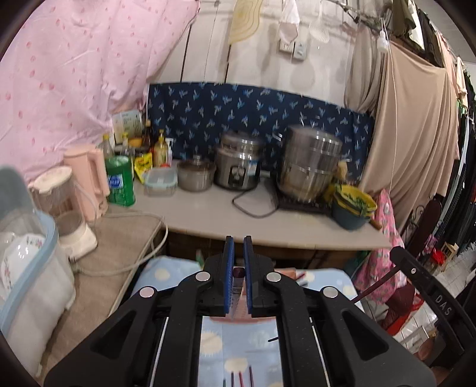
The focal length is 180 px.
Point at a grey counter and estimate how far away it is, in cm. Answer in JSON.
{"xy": [268, 226], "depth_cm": 70.1}
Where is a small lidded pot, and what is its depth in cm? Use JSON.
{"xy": [195, 176], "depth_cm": 79.9}
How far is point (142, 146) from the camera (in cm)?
87.4
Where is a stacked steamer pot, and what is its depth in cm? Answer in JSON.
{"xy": [309, 167], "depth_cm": 72.2}
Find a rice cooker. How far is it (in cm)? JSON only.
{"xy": [238, 170], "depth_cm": 83.5}
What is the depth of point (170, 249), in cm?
80.5
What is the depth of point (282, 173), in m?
0.832
